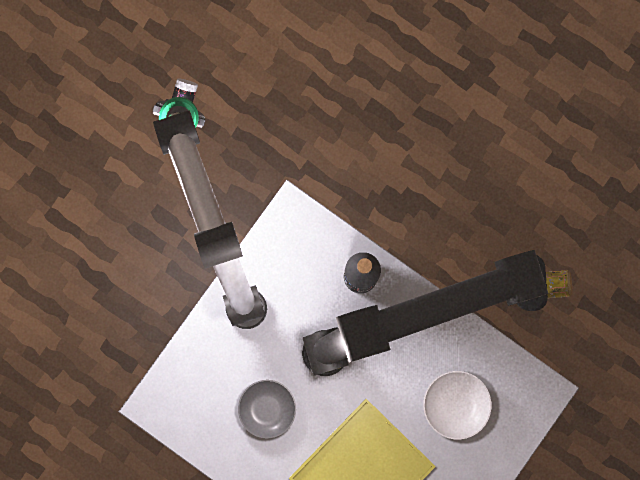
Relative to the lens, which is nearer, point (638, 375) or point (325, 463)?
point (325, 463)

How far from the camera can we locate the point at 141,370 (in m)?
4.241

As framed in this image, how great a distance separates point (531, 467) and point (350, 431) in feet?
3.294

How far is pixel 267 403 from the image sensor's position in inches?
133.29

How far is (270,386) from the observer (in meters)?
3.381

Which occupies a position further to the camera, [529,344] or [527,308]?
[529,344]

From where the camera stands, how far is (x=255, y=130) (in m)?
4.308

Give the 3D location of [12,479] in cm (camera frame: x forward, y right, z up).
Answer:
(421.1, -84.7, -66.0)

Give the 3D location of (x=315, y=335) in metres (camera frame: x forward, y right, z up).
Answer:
(3.203, -0.009, -0.200)

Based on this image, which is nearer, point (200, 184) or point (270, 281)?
point (200, 184)

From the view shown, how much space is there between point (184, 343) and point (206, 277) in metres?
0.874

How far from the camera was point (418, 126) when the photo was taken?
14.140 feet

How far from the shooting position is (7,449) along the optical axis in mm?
4219

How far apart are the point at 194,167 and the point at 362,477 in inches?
33.84

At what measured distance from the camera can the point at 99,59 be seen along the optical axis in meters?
4.327

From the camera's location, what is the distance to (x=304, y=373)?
11.142 feet

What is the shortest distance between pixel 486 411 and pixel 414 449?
7.08 inches
